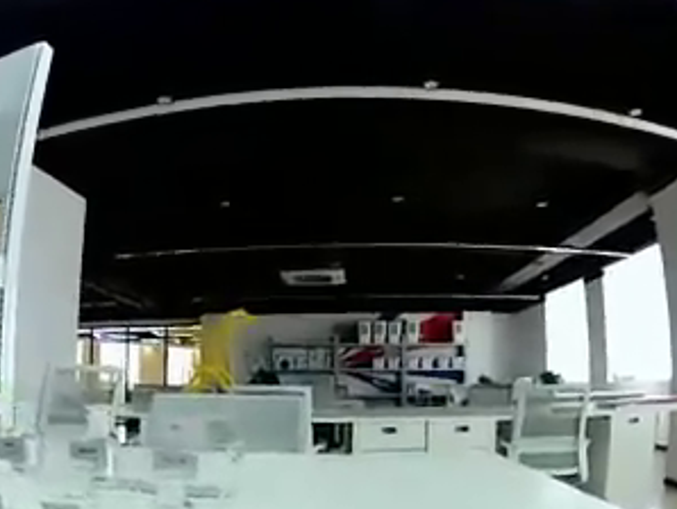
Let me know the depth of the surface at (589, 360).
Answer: From the viewpoint of this photo, the surface at (589, 360) is 5.836 metres away.
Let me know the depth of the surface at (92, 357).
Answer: From the viewpoint of this photo, the surface at (92, 357) is 5.044 metres away.
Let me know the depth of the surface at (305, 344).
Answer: From the viewpoint of this photo, the surface at (305, 344) is 5.718 metres away.
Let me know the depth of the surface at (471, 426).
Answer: From the viewpoint of this photo, the surface at (471, 426) is 2.413 metres away.
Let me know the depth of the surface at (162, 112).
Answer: From the viewpoint of this photo, the surface at (162, 112) is 3.019 metres away.
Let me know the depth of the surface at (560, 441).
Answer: From the viewpoint of this photo, the surface at (560, 441) is 2.317 metres away.
